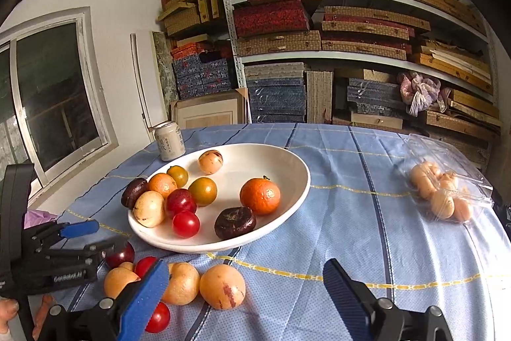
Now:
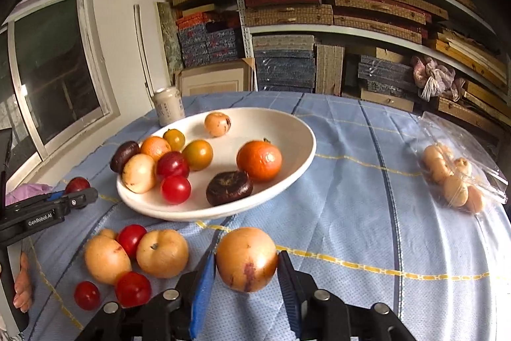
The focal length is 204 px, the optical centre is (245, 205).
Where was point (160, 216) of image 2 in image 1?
[173, 249]
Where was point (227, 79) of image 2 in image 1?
[222, 110]
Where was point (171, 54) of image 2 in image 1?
[166, 84]
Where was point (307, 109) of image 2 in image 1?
[300, 141]
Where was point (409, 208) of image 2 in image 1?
[398, 227]
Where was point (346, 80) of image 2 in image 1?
[336, 103]
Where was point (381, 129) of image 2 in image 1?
[370, 154]
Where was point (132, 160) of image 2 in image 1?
[143, 196]
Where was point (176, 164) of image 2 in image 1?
[184, 201]
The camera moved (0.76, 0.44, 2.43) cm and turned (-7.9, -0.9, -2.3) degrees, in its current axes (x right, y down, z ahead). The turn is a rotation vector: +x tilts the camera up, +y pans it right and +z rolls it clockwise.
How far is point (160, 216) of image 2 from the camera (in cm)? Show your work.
Same point in image 1: (173, 249)
Lens distortion: too large to triangulate
Depth ≈ 16.1 cm
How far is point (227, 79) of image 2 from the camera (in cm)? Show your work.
Same point in image 1: (222, 110)
Lens distortion: too large to triangulate
Depth ≈ 115.5 cm
